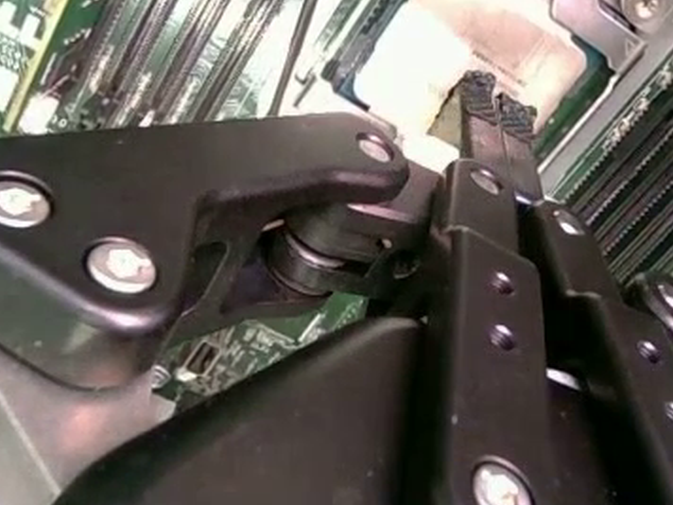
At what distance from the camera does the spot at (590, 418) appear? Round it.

approximately 9 cm

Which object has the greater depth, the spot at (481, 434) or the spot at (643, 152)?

the spot at (643, 152)

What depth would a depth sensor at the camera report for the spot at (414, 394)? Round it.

approximately 8 cm

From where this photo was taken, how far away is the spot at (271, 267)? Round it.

approximately 11 cm

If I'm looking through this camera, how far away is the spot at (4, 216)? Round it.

approximately 7 cm

